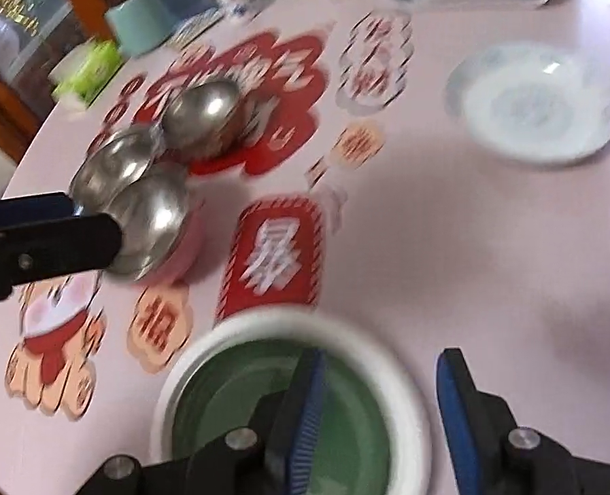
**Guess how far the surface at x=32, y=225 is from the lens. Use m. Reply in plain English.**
From the viewpoint of this photo, the surface at x=32, y=225 is 0.113 m away.

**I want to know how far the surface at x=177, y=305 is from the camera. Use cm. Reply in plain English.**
The surface at x=177, y=305 appears at a camera distance of 39.4 cm.

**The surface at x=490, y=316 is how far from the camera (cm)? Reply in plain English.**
The camera sees the surface at x=490, y=316 at a depth of 28.6 cm.

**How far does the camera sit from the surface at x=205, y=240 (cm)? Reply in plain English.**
The surface at x=205, y=240 lies at roughly 42.3 cm from the camera.

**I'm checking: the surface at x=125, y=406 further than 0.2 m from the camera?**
yep

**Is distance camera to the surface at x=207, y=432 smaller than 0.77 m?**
yep

